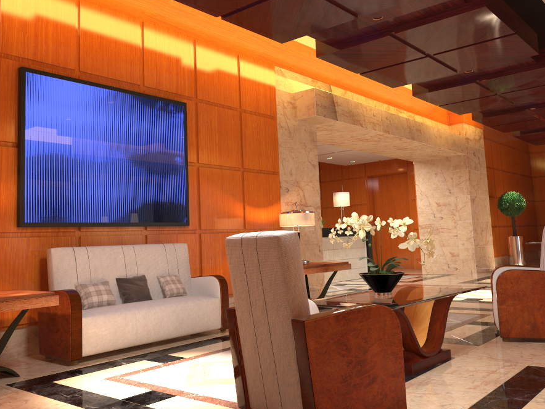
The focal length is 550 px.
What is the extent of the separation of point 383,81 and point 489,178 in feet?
26.0

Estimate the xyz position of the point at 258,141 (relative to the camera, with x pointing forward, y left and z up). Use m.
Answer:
(7.45, 0.20, 0.86)

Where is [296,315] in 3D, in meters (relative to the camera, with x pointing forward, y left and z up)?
(2.47, -0.11, -0.49)

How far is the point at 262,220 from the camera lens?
7.39 meters

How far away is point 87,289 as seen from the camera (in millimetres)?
4811

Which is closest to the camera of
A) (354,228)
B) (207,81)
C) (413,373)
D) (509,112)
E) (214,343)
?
(413,373)

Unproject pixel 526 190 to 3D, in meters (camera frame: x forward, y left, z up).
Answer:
(17.69, -8.11, 0.46)

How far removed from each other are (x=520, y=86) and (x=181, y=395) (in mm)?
7945

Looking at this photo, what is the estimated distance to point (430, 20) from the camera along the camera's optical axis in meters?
6.12

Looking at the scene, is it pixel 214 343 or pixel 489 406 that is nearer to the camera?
pixel 489 406

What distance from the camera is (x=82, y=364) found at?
439 cm

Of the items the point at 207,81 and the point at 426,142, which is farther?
the point at 426,142

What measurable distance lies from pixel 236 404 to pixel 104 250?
8.31ft

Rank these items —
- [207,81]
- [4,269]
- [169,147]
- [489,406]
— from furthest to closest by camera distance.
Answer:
[207,81] → [169,147] → [4,269] → [489,406]

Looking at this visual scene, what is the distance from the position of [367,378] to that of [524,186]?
16.9 meters

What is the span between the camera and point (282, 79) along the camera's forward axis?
26.5 feet

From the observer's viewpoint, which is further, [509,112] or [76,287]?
[509,112]

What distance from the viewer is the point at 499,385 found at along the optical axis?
3387 mm

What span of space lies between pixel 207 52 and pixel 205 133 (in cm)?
105

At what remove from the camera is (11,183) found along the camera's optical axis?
15.6ft

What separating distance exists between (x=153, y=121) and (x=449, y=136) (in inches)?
317

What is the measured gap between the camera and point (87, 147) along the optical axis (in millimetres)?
5325

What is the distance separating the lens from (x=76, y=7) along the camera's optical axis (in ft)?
17.7
